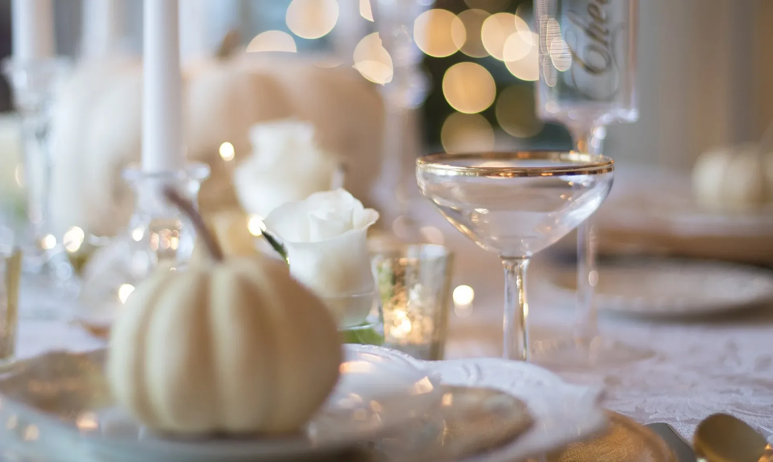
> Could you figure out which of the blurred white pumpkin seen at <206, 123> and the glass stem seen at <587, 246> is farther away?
the blurred white pumpkin
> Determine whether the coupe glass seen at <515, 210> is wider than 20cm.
no
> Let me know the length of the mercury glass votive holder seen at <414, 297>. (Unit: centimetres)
about 6.2cm
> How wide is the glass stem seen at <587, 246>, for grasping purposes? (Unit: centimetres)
about 1.0cm
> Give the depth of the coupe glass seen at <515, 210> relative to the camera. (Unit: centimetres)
about 55.7cm
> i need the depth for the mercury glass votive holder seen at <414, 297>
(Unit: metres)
about 0.652m
